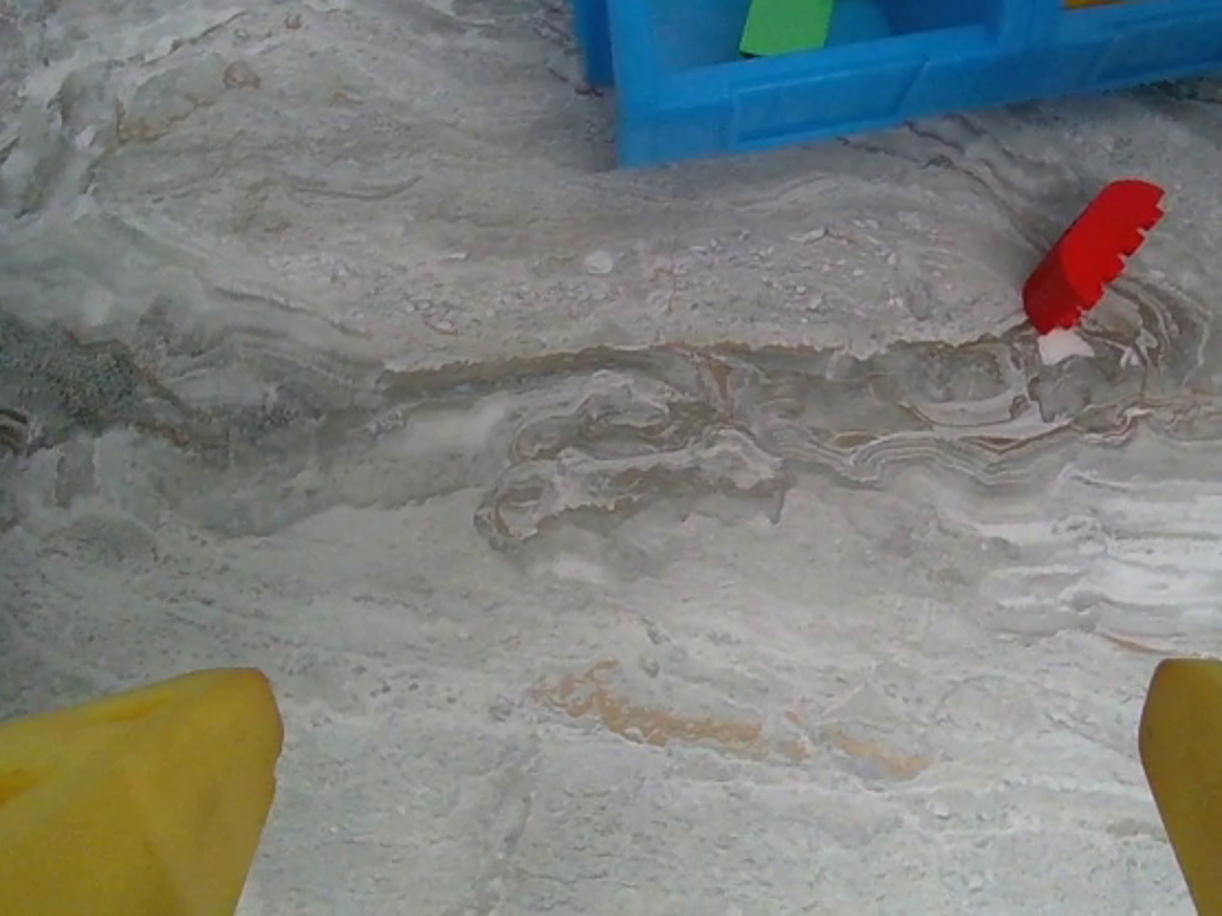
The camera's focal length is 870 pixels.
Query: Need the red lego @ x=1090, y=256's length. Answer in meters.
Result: ~0.068 m
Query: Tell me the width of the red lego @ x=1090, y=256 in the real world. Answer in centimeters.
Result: ~2.4 cm
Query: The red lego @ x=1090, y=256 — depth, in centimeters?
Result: ~31.0 cm
